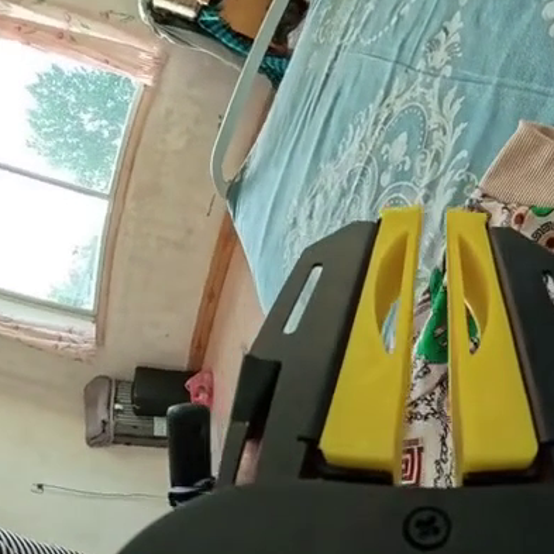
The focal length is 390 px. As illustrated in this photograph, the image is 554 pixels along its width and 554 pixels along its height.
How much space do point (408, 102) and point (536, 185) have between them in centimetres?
29.4

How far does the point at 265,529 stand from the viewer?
0.174 ft

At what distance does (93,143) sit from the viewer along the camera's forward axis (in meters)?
3.910

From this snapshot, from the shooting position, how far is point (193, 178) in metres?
4.151

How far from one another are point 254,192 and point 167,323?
4185mm

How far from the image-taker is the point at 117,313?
4.823m

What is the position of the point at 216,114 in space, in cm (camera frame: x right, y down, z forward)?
(-67.0, -154.6, 379.9)

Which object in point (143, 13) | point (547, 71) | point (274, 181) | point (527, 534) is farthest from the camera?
point (143, 13)

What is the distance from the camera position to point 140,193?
13.604 ft

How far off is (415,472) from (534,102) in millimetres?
379

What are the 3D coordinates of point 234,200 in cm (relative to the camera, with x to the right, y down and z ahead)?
(-14.2, -23.9, 129.2)

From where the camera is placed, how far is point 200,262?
4.684m

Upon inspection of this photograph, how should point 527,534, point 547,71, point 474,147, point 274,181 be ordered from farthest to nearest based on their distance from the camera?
1. point 274,181
2. point 474,147
3. point 547,71
4. point 527,534

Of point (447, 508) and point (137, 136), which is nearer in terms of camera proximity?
point (447, 508)

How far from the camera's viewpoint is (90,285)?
184.83 inches

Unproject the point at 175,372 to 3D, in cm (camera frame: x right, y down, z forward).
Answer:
(-134.8, 121.6, 518.4)

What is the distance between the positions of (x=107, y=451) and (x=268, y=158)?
486.2 cm

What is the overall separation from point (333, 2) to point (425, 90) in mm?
654

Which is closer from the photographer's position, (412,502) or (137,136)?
(412,502)

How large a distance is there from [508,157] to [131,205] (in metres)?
4.334

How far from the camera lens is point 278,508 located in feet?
0.181

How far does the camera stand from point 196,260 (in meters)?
4.657

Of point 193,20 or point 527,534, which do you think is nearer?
point 527,534
